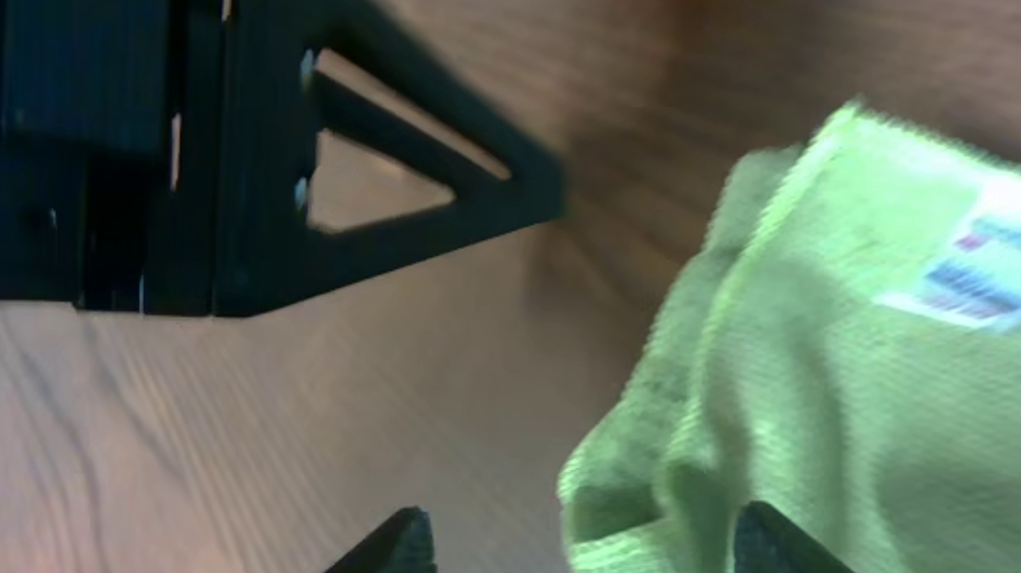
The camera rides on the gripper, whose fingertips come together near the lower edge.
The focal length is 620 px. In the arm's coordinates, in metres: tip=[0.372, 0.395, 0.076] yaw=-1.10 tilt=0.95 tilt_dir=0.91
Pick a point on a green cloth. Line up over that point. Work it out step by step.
Green cloth: at (972, 453)
Spot straight below the gripper: (660, 560)
Offset right in the image ≈ 0.056 m
Offset up in the image ≈ 0.017 m
Image right, in the arm's axes = (cos(yaw), sin(yaw)) = (cos(-1.10), sin(-1.10)) = (0.454, -0.891)
Image up, in the arm's axes = (-sin(yaw), cos(yaw)) = (0.891, 0.454)
Move = offset right × image right + offset up × image up = 0.056 × (0.454, -0.891) + 0.017 × (0.891, 0.454) = (0.041, -0.042) m
New position = tip + move = (0.372, 0.395) + (0.041, -0.042) = (0.413, 0.353) m
Length of the move = √(0.041² + (-0.042)²) = 0.059 m
Lined up before moving (within 0.02 m)? 0.059 ≥ 0.02, so no
